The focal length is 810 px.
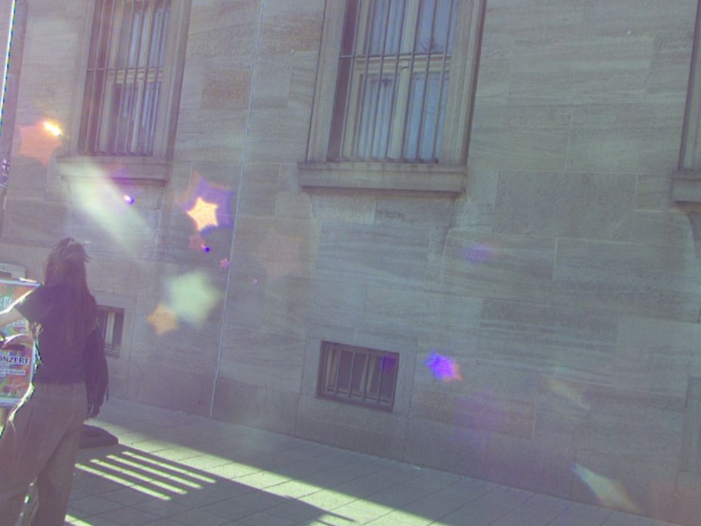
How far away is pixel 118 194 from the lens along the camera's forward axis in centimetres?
910

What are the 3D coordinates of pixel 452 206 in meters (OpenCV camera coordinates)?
(0.88, -0.48, 7.31)

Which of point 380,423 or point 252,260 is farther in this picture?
point 252,260

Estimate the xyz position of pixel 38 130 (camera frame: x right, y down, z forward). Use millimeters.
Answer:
(-3862, -1573, 9798)

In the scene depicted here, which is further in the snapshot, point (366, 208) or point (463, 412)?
point (366, 208)

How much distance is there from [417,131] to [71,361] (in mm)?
4742

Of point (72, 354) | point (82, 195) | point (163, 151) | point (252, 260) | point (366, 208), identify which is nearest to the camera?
point (72, 354)

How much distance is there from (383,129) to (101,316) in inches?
177

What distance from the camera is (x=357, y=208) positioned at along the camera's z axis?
773 centimetres

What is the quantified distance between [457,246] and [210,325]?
9.04 ft

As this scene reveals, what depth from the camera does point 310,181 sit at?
7881 millimetres

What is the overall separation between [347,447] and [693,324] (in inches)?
122

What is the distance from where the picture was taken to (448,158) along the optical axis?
24.0 feet

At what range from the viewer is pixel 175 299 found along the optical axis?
339 inches

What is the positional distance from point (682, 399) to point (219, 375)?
4.33m

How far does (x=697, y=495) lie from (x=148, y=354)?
215 inches

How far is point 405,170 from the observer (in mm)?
7426

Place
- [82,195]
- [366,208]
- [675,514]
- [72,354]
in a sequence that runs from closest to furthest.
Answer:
[72,354]
[675,514]
[366,208]
[82,195]

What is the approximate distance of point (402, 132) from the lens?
7.91 meters

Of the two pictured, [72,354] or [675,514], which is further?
[675,514]

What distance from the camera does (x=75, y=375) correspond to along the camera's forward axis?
12.8 feet

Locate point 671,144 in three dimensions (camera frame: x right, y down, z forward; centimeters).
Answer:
(247, -88, 658)

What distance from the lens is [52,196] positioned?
957cm
